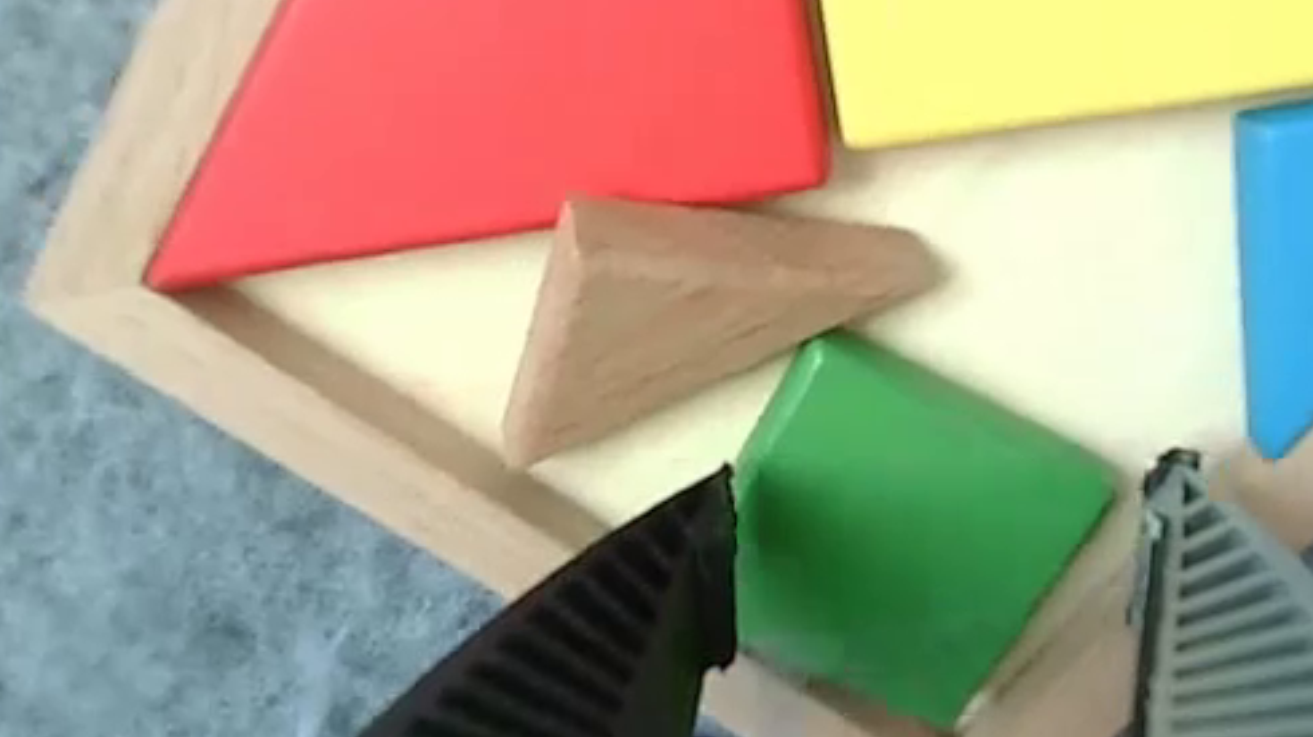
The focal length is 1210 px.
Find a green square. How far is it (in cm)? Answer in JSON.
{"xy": [896, 545], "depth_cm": 12.8}
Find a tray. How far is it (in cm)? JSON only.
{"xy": [146, 298], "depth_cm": 12.1}
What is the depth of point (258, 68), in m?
0.110
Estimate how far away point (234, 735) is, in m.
0.153
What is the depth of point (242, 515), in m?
0.140
